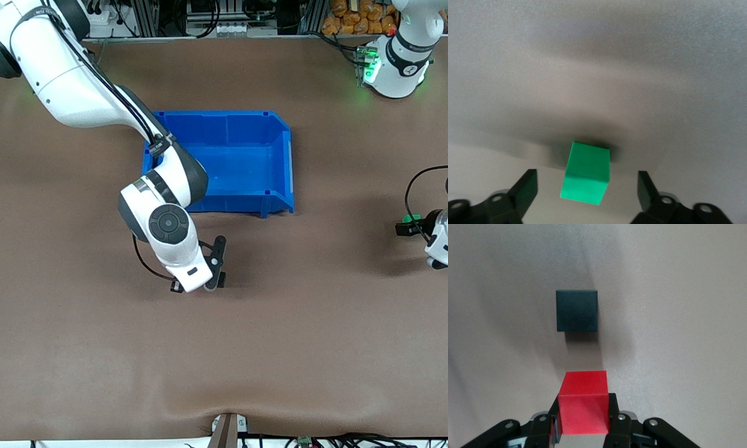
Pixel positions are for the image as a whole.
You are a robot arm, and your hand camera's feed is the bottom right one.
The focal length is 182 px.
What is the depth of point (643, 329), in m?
0.188
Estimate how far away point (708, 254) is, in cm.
17.7
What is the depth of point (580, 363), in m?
0.192
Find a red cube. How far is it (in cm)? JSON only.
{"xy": [584, 403], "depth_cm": 12.3}
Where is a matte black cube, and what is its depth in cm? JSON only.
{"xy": [577, 311], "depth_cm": 15.0}
